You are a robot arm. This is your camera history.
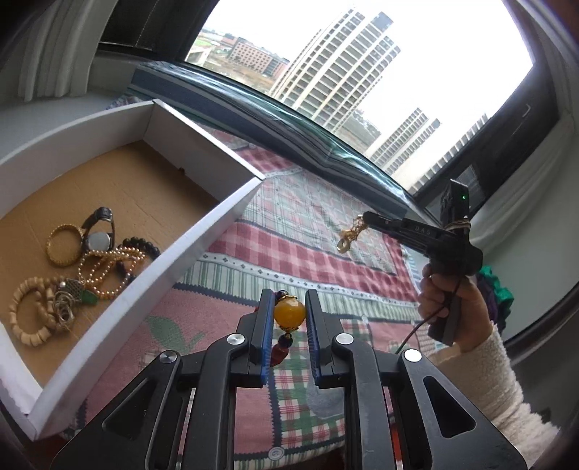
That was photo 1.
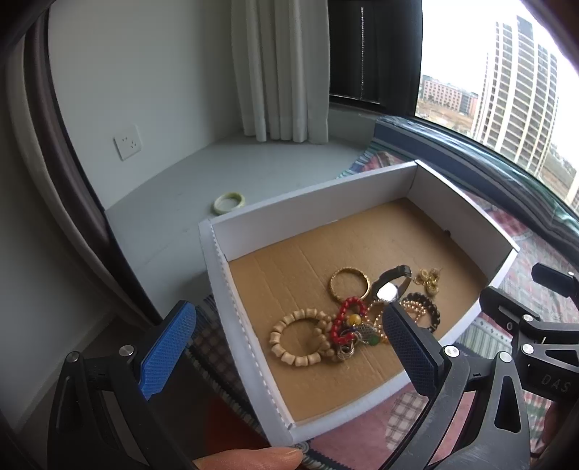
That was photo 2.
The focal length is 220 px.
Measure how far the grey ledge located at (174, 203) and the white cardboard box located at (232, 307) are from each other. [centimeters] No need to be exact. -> The grey ledge located at (174, 203) and the white cardboard box located at (232, 307) sit about 50 cm from each other.
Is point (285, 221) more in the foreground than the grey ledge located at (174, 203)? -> Yes
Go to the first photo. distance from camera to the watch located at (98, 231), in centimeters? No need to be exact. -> The depth at the watch located at (98, 231) is 26 cm.
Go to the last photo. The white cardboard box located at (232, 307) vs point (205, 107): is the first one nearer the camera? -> Yes
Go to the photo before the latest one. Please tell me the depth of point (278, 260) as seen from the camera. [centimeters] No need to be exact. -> The distance from the camera to point (278, 260) is 46 cm.
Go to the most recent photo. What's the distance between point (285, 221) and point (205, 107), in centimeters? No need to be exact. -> As the crow flies, point (285, 221) to point (205, 107) is 72 cm.
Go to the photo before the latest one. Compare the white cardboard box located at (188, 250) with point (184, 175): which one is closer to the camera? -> Out of the white cardboard box located at (188, 250) and point (184, 175), closest to the camera is the white cardboard box located at (188, 250).
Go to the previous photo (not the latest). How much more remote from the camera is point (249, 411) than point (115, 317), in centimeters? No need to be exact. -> The front-to-back separation from point (115, 317) back to point (249, 411) is 9 cm.
